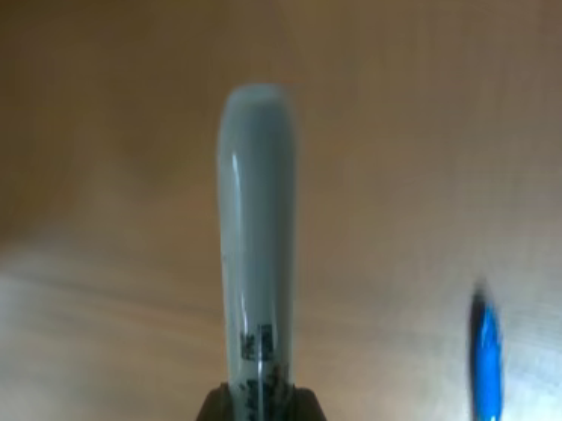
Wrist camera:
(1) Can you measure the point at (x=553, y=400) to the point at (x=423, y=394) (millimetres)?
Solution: roughly 61 millimeters
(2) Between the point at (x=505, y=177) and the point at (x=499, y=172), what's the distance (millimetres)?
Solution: Around 3 millimeters.
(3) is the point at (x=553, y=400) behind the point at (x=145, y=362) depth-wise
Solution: Nope.
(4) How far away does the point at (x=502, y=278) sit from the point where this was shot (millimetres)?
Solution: I'd say 230 millimeters.
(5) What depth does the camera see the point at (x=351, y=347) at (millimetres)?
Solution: Maybe 251 millimeters.
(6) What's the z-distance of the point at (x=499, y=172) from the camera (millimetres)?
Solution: Close to 220 millimeters.
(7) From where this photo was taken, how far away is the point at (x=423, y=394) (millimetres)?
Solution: I'd say 249 millimeters.
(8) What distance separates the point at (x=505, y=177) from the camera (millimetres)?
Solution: I'd say 220 millimeters.
